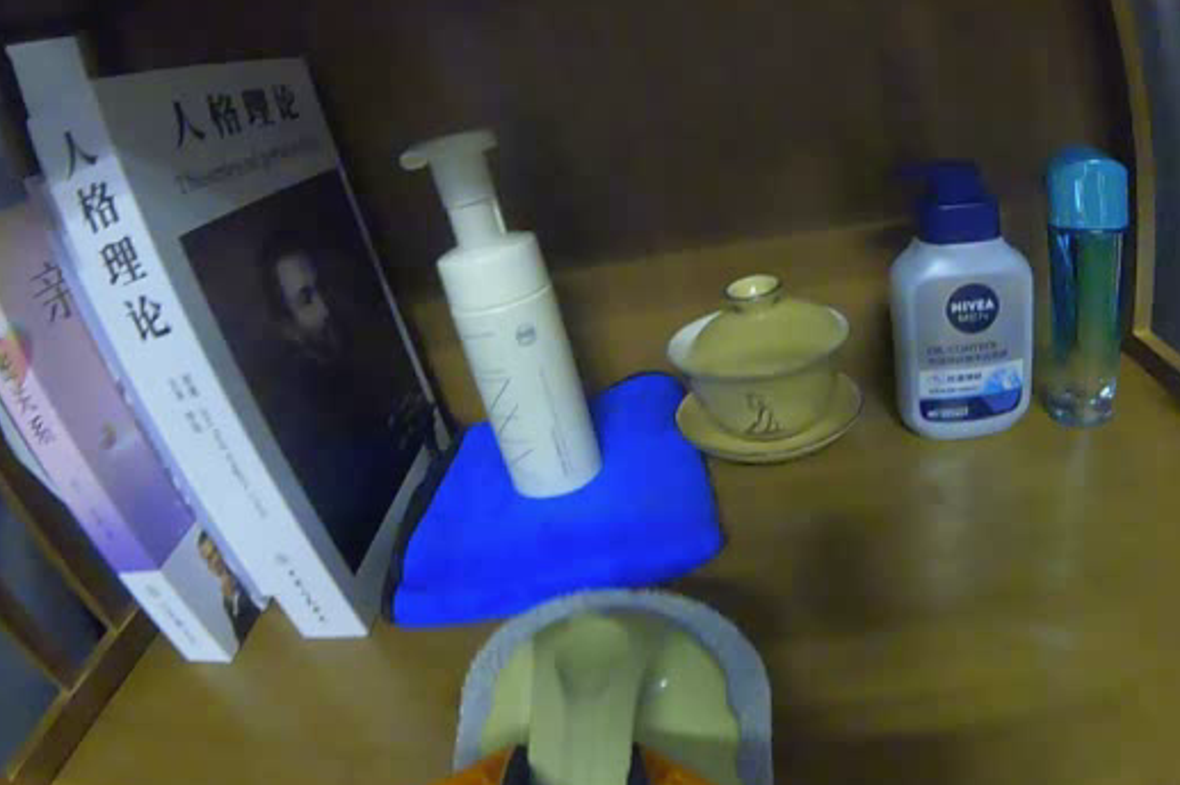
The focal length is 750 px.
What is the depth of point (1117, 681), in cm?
18.6
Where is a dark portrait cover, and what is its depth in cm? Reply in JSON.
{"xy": [254, 320], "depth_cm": 26.2}
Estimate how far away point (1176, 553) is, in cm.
21.9
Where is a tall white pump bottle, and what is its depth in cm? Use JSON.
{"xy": [516, 327], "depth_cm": 30.0}
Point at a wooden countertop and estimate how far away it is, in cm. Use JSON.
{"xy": [1053, 658], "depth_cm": 20.3}
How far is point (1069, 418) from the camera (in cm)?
29.9
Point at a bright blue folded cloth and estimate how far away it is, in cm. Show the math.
Location: (564, 525)
Edge pixels: (402, 558), (702, 462)
Span in pixels = √((702 - 402)² + (558 - 462)²) = 315 px
Real span ≈ 13.5 cm
Depth = focal length · real span / span in pixels = 750 · 13.5 / 315 = 32.1 cm
